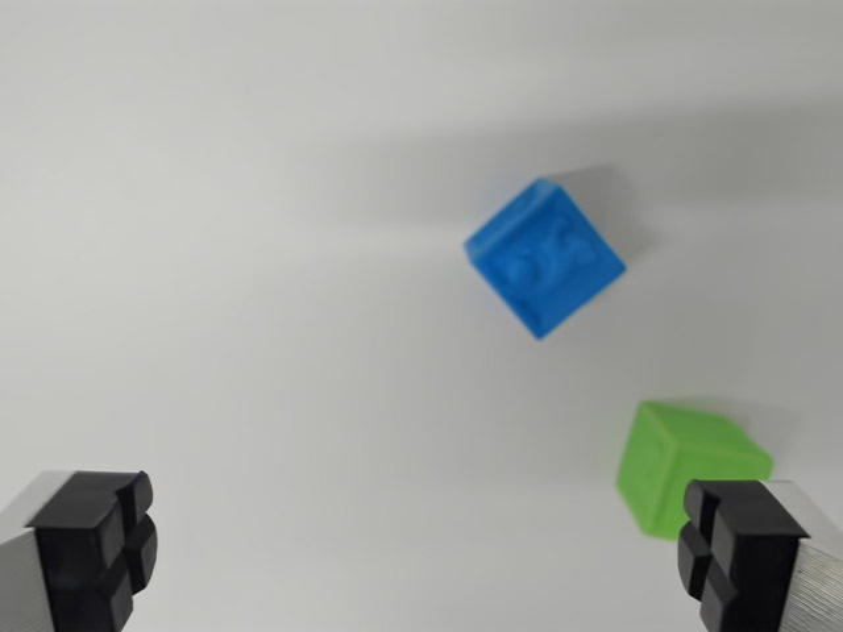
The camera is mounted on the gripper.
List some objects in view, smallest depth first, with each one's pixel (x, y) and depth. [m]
- blue cube: [540, 254]; 0.319 m
- green cube: [668, 447]; 0.342 m

